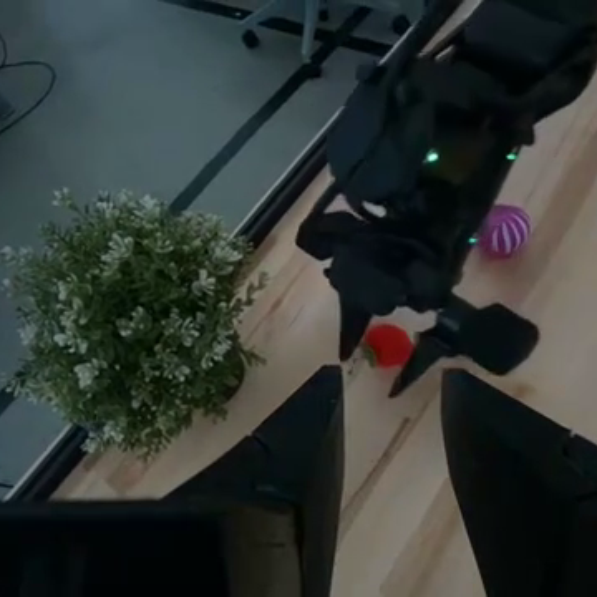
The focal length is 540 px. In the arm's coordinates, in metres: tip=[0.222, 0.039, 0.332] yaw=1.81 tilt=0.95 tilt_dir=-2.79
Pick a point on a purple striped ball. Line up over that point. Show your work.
Purple striped ball: at (508, 224)
Going straight down, the gripper lands at: (434, 590)
Gap right in the image ~ 0.093 m
Gap up in the image ~ 0.283 m
Image right, in the arm's axes = (cos(yaw), sin(yaw)) = (cos(1.81), sin(1.81)) = (-0.237, 0.972)
Image up, in the arm's axes = (-sin(yaw), cos(yaw)) = (-0.972, -0.237)
Move = gap right * image right + gap up * image up = 0.093 * (-0.237, 0.972) + 0.283 * (-0.972, -0.237) = (-0.297, 0.023) m
Goal = tip + move = (0.222, 0.039) + (-0.297, 0.023) = (-0.075, 0.062) m
Distance to move = sqrt((-0.297)**2 + 0.023**2) = 0.298 m
Lined up before the move (within 0.02 m)? 0.298 >= 0.02, so no
